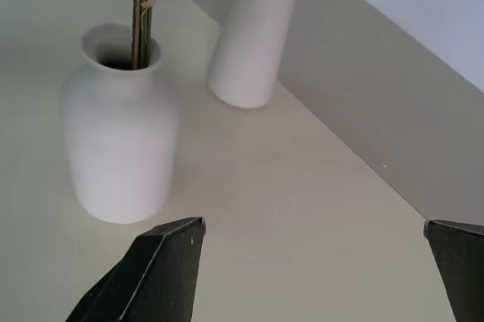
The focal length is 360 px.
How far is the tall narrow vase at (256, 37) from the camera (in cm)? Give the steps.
Actual span ≈ 7.2 cm
Opposite edges: (222, 29), (284, 44)
Span in the image = √((284 - 222)² + (44 - 29)²) = 64 px
Depth = focal length · actual span / span in the image = 360 · 7.2 / 64 = 40.5 cm
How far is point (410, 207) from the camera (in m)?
0.467
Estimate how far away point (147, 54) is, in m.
0.226
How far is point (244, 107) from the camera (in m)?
0.437
